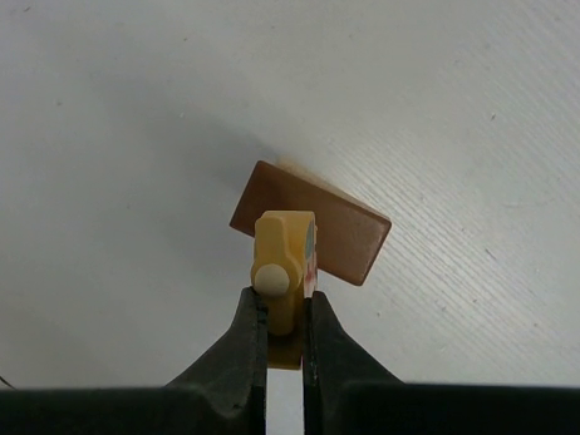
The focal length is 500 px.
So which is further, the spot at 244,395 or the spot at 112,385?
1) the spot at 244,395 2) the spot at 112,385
2
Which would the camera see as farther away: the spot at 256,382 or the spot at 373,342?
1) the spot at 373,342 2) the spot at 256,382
1
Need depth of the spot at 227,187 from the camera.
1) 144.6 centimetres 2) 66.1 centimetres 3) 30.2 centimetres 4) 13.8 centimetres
3
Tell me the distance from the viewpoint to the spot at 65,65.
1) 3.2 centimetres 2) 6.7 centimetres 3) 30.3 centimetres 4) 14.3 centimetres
3
